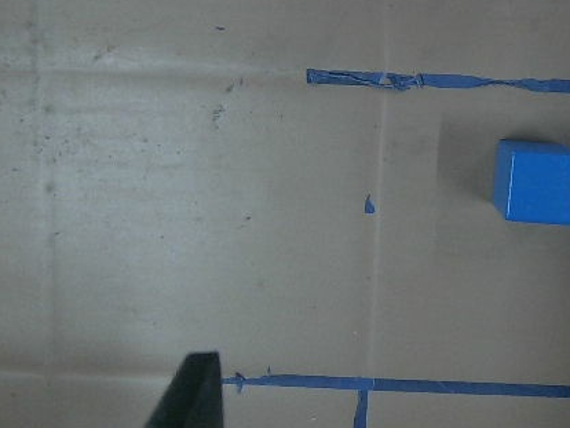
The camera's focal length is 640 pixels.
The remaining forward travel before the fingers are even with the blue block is 0.270 m.
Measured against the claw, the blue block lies right.
